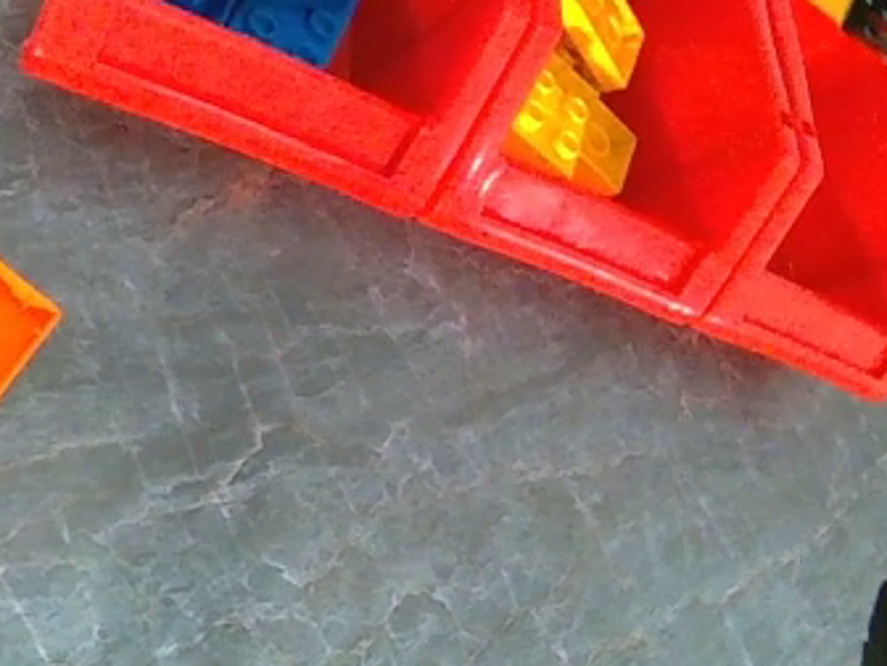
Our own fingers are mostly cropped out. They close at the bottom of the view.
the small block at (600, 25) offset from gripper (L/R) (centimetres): right by 9.1
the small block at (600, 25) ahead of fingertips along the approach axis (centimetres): 31.3
